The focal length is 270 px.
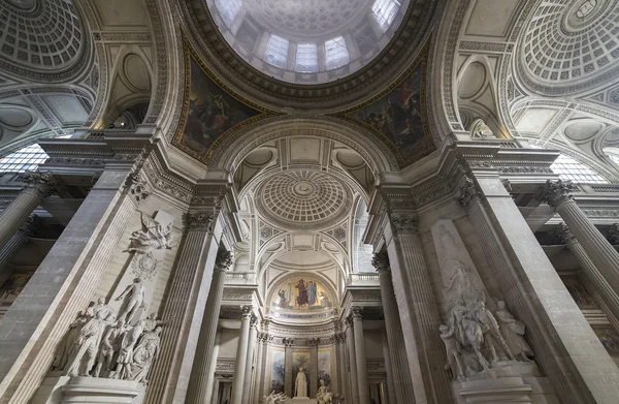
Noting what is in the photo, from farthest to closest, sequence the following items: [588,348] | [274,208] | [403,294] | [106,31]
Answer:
1. [274,208]
2. [106,31]
3. [403,294]
4. [588,348]

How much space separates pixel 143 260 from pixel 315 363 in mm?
18280

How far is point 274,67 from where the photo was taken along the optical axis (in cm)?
1394

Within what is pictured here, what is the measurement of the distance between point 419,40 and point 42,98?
56.4 ft

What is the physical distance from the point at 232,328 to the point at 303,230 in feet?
28.8

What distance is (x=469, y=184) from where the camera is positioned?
8.38 meters

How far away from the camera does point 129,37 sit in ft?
32.8

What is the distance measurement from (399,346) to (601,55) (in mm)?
14485

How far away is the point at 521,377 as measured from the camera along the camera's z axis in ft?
18.2

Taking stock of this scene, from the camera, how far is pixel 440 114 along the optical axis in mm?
10133

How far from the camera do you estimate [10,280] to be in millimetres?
10422

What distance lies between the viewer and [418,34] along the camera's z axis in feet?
35.0

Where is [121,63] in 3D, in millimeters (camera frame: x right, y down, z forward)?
(-7211, -5295, 10516)

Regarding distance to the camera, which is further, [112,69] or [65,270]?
[112,69]

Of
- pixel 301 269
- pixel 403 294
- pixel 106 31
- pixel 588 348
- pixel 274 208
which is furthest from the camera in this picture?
pixel 301 269

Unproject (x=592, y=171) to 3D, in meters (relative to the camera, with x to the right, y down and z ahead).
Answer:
(14.09, -1.54, 13.66)

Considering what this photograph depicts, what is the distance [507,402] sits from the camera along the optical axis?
17.6ft

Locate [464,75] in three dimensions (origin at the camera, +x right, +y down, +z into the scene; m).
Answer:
(6.14, -4.98, 10.86)

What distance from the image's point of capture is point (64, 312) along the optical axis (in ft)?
18.7

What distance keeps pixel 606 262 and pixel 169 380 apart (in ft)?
37.3

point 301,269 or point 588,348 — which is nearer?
point 588,348

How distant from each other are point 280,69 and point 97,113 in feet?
26.8
